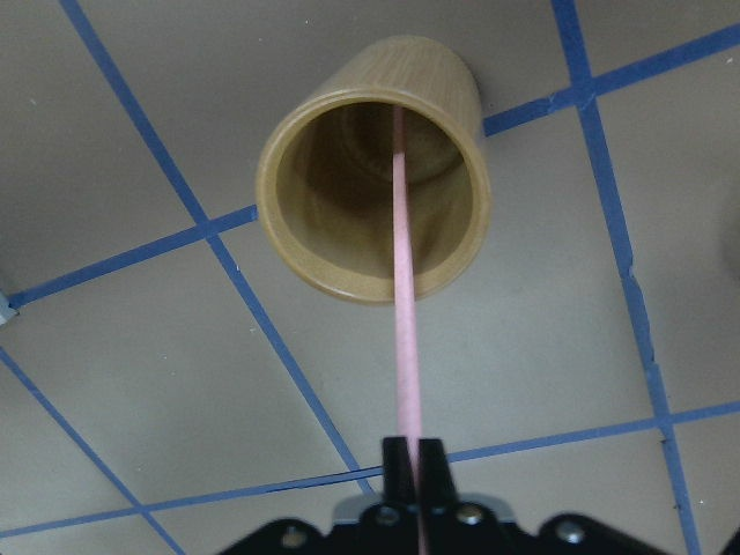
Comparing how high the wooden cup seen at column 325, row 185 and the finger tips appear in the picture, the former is higher.
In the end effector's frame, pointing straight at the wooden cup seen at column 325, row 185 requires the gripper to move up.
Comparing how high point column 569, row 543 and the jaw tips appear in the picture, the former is lower.
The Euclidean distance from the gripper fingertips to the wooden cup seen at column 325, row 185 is 13.9 centimeters.
